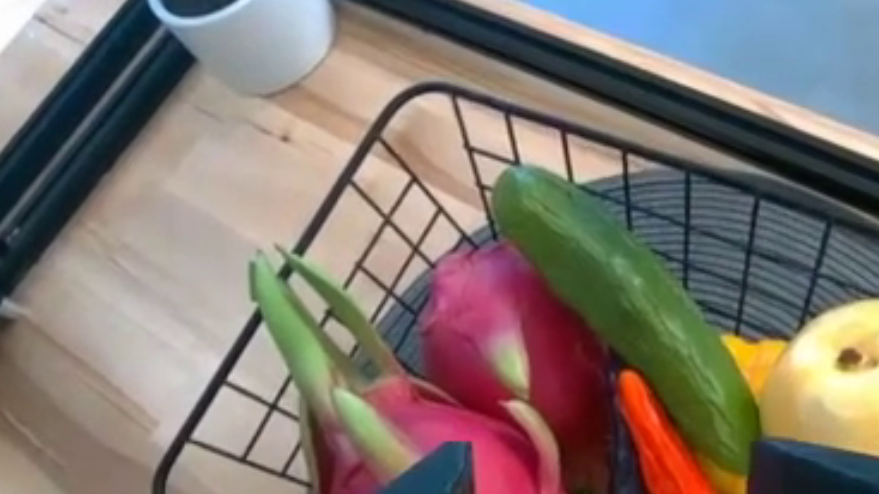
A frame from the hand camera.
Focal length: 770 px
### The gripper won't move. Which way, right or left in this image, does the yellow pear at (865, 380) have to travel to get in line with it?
left

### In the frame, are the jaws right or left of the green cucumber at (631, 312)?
left

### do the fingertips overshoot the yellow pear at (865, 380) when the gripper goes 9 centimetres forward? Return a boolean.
false

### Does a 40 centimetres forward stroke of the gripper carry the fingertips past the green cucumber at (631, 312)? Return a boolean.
true

